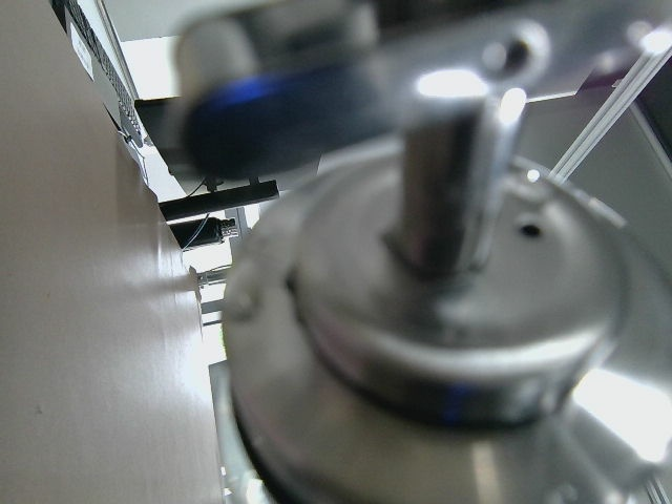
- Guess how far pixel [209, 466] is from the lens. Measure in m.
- approx. 0.916 m
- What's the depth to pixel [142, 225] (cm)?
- approx. 76.1 cm
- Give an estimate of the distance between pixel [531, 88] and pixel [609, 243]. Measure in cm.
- approx. 9.9 cm
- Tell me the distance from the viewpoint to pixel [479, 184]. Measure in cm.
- approx. 11.7 cm
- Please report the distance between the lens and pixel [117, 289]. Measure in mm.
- approx. 575 mm
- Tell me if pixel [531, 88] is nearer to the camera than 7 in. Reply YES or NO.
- YES
